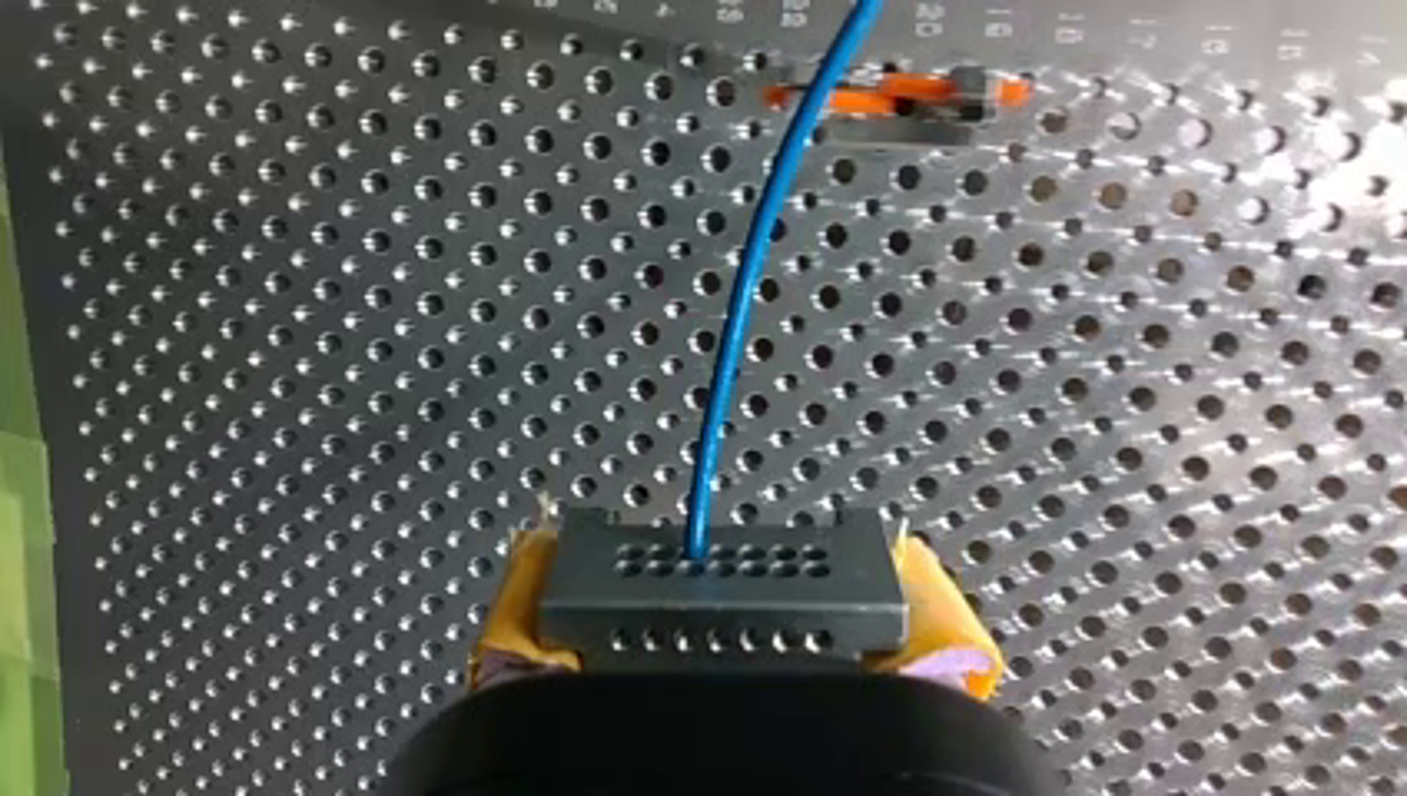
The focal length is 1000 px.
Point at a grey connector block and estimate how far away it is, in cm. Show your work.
Pixel: (788, 605)
Endpoints: (549, 588), (900, 588)
Size in the image = 900 − 549 = 351 px
True size ≈ 4.0 cm
Depth = focal length × true size ÷ size in the image = 1000 × 4.0 ÷ 351 = 11.4 cm
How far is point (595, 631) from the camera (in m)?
0.111
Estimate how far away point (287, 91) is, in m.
0.346
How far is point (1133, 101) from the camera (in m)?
0.291
